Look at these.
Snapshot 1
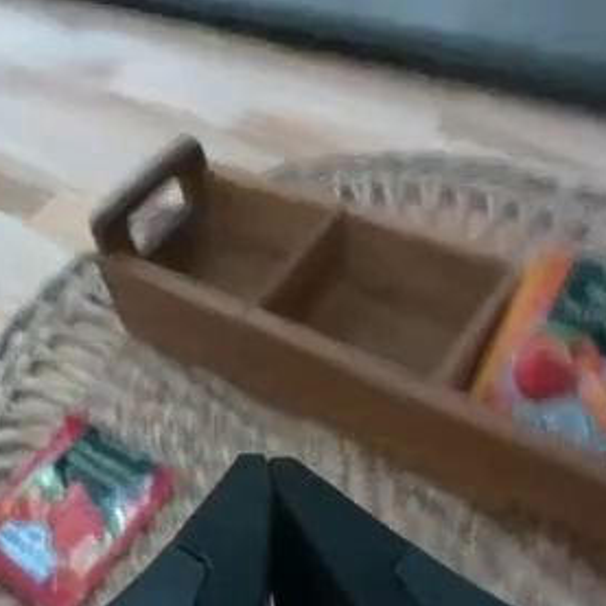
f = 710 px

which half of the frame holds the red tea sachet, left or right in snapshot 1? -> Left
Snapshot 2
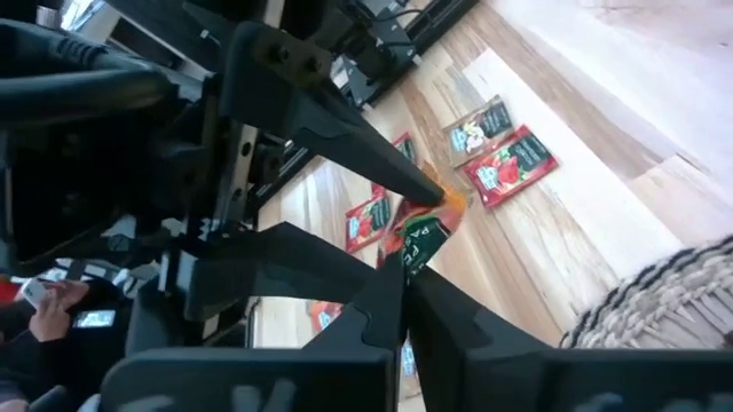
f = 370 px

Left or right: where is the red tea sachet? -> Right
